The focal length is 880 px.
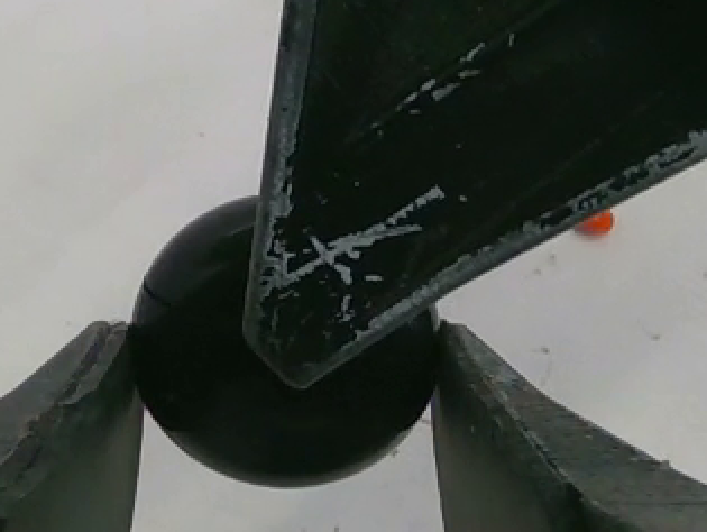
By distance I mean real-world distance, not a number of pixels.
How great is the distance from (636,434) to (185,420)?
23.8 cm

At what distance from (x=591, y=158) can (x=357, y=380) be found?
4.8cm

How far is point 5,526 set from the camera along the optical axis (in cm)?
7.3

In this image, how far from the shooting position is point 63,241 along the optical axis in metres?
0.39

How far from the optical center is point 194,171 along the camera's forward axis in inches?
15.94

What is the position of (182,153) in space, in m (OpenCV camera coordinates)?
(-0.081, -0.053, 0.411)

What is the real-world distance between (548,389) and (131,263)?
18.1 centimetres

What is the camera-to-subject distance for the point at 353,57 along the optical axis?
106 millimetres

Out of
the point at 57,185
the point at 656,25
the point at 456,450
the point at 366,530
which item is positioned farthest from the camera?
the point at 57,185

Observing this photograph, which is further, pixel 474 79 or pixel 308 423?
pixel 308 423

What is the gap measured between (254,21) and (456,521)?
377 millimetres

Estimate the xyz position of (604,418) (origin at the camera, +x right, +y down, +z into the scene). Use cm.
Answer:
(9.3, 5.6, 33.5)

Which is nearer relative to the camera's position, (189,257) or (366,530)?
(189,257)

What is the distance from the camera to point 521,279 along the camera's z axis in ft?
1.21

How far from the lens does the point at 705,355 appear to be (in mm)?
347

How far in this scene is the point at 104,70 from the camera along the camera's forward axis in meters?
0.44

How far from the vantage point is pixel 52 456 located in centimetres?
8.8

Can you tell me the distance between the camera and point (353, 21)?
10.3cm

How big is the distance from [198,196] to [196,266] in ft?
0.89

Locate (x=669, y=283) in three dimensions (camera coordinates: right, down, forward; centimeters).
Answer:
(12.7, 0.7, 36.4)

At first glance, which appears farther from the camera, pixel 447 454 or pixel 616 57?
pixel 447 454

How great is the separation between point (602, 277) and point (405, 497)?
122mm

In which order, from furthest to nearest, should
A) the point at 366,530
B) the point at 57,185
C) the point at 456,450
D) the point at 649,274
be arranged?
the point at 57,185
the point at 649,274
the point at 366,530
the point at 456,450
